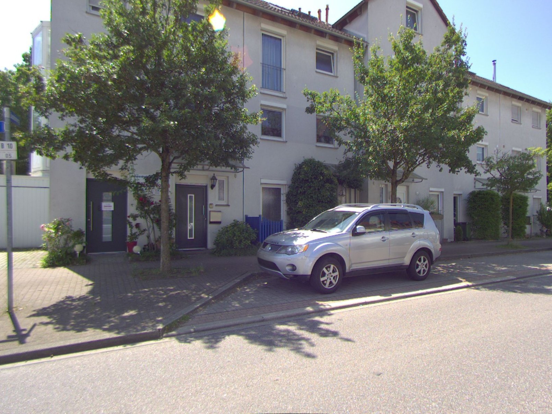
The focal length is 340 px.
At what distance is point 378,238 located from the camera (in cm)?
706

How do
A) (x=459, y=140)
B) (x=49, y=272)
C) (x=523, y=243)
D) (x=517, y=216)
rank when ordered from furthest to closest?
(x=517, y=216)
(x=523, y=243)
(x=459, y=140)
(x=49, y=272)

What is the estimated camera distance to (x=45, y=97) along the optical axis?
5673 mm

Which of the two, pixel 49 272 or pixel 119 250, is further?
pixel 119 250

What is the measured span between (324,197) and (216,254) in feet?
13.7

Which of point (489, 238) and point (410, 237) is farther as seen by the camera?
point (489, 238)

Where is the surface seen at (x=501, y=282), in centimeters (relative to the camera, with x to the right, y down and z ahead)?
(511, 164, 743)

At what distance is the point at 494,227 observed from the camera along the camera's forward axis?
16956 millimetres

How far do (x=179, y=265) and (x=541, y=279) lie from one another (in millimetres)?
8594

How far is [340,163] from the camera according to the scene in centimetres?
1141

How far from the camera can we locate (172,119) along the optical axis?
598 cm

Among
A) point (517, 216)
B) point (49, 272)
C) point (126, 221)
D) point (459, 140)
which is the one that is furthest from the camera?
point (517, 216)

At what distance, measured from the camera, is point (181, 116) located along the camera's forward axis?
605cm

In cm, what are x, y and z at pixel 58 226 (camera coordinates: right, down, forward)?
(-538, 47, 869)

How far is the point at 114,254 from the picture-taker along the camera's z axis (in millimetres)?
9692

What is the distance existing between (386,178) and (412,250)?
16.7ft

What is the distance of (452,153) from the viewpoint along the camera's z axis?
1019cm

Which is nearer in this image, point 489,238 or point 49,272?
point 49,272

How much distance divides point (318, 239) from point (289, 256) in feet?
2.11

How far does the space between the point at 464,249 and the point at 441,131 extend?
16.9 ft

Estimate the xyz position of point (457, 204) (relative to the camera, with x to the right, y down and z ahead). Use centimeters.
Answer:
(983, -11, 1784)

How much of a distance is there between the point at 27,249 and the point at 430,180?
1594 cm

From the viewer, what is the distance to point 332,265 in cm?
652
